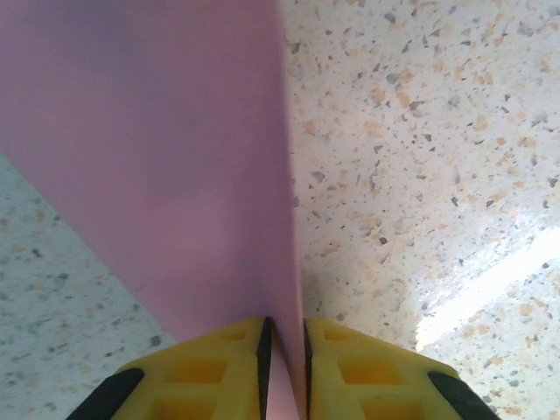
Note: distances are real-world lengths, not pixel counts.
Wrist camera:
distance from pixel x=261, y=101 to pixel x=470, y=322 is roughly 86 mm
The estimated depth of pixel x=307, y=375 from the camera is 76 mm.
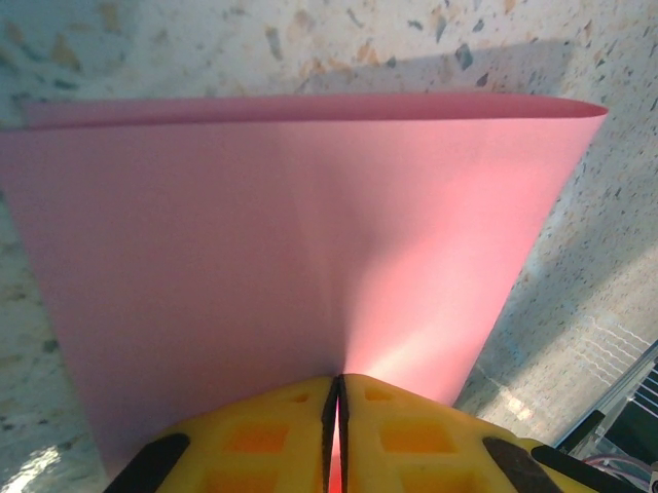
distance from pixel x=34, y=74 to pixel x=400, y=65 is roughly 46 mm
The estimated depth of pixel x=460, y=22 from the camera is 63 mm.
